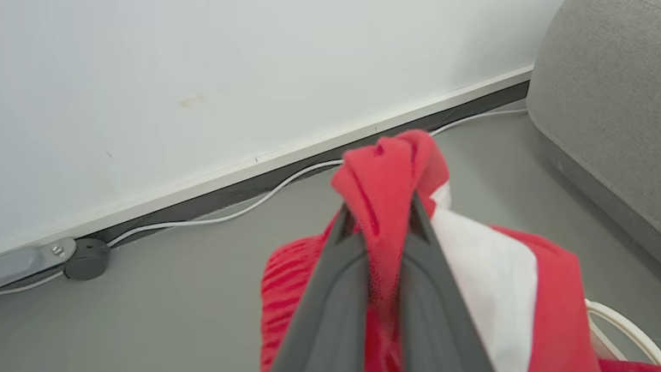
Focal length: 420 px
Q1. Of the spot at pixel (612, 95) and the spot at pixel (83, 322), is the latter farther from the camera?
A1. Yes.

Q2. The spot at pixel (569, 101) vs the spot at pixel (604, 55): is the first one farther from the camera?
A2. Yes.

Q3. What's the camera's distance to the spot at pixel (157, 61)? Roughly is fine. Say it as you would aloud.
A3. Four hundred seventy-one millimetres.

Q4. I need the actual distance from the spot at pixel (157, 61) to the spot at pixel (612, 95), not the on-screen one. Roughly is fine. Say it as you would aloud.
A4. Five hundred four millimetres.

